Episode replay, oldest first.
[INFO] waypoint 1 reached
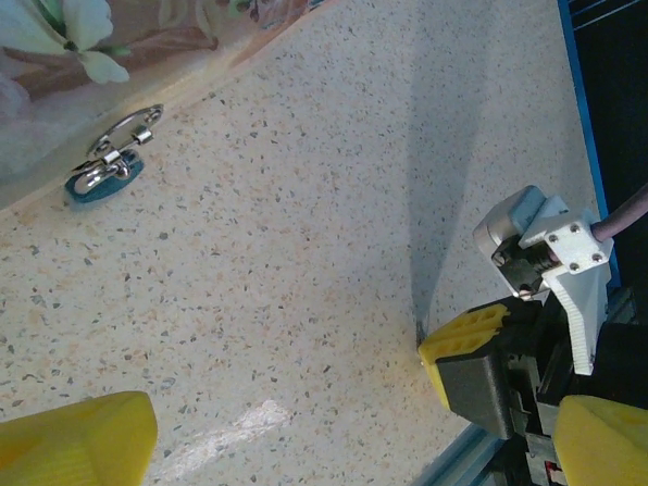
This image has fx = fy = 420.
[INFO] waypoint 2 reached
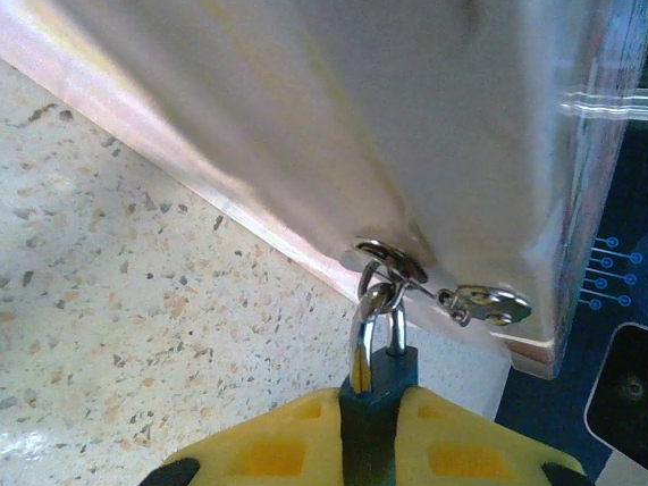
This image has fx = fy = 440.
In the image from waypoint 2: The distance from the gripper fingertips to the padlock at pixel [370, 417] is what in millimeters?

11

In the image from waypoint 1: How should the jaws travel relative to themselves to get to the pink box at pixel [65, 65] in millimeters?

62 left, 69 up, 30 forward

